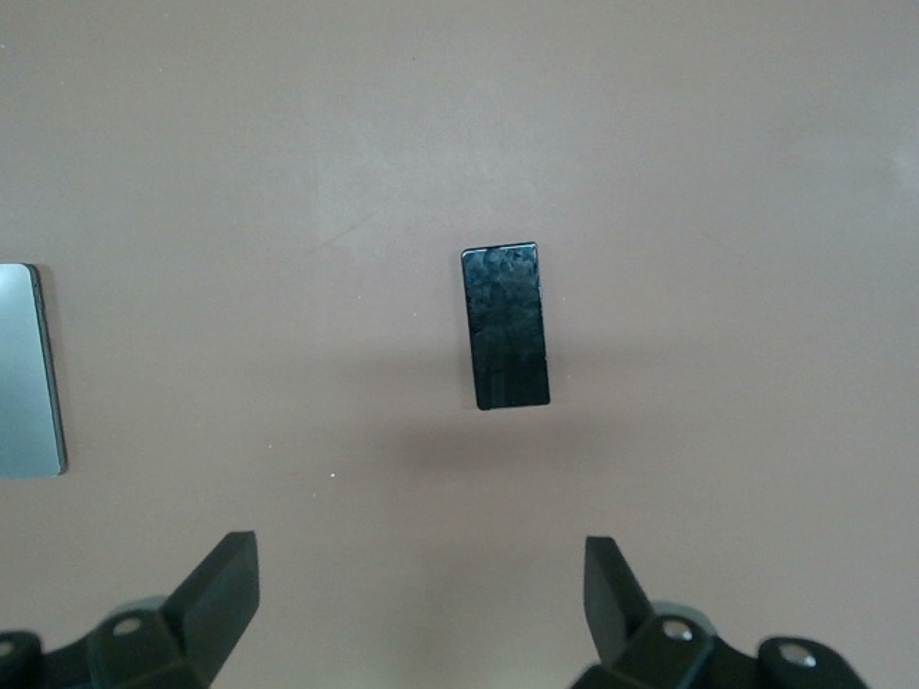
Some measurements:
For a 11 cm opening, is the phone at <498, 273> narrow enough? Write 1 for yes and 0 for no.
=> 1
Compute the real length of the phone at <498, 273>. Answer in centimetres. Leave out the unit.
=> 15.6
The phone at <498, 273> — depth (centimetres)? Leave out the unit.
=> 52.4
